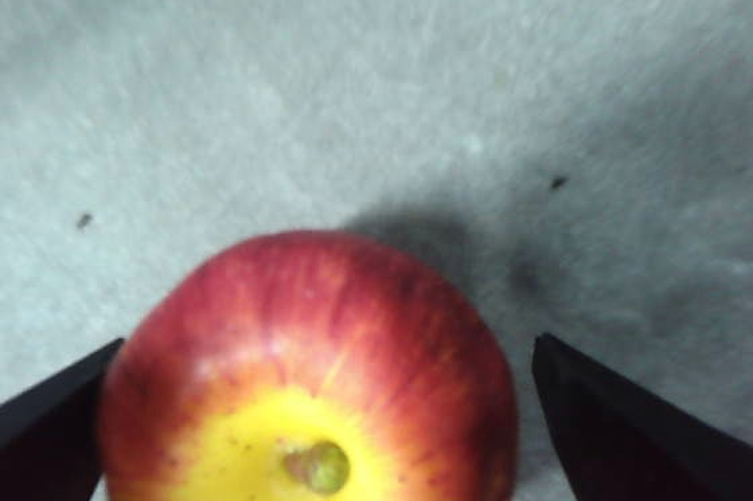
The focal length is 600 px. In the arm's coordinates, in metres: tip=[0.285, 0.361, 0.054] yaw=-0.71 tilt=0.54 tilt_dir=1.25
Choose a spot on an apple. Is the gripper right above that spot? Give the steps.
Apple: pixel (311, 388)
Going straight down, the gripper lands at: (338, 355)
Gap right in the picture ≈ 0.006 m (as if seen from straight overhead; perspective puts the point's pixel left of the landing spot)
Gap up in the picture ≈ 0.001 m
Picture right, in the arm's axes = (cos(yaw), sin(yaw)) = (cos(-0.71), sin(-0.71)) = (0.758, -0.652)
Picture up, in the arm's axes = (-sin(yaw), cos(yaw)) = (0.652, 0.758)
Move = gap right × picture right + gap up × picture up = 0.006 × (0.758, -0.652) + 0.001 × (0.652, 0.758) = (0.005, -0.003) m
Target = tip + move = (0.285, 0.361) + (0.005, -0.003) = (0.290, 0.358) m
Length of the move = √(0.005² + (-0.003)²) = 0.006 m
Lined up (within 0.02 m)? 0.006 < 0.02, so yes
